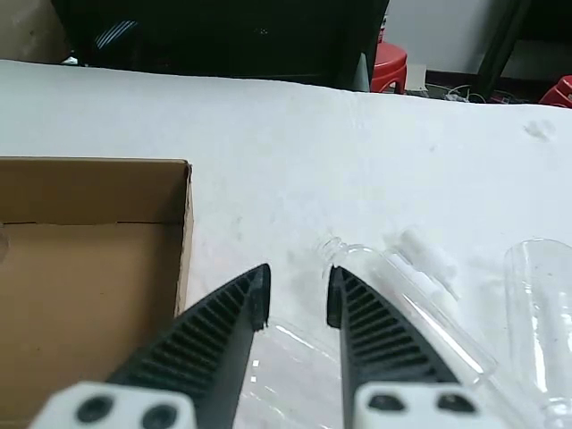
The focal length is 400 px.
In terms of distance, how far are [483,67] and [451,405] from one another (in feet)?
8.112

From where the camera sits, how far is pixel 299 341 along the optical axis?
0.745 ft

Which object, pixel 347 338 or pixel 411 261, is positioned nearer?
pixel 347 338

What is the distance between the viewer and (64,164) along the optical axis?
220mm

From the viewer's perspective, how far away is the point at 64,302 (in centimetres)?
23.0

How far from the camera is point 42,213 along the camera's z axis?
9.98 inches

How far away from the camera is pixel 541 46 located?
2.014 meters

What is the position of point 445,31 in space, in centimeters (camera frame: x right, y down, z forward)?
(79.4, -96.9, 214.1)

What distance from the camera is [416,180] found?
0.335 meters

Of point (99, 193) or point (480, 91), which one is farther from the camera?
point (480, 91)

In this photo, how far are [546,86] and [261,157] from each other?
2366 mm

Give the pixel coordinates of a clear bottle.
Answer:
(393, 286)

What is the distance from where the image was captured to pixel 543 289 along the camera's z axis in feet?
0.880

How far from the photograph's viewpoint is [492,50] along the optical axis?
82.96 inches

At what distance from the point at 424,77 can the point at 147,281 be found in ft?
7.746

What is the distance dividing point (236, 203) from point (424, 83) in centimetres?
226.4

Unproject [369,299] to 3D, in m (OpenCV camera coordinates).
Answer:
(0.022, 0.025, 0.120)

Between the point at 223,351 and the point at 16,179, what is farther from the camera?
the point at 16,179
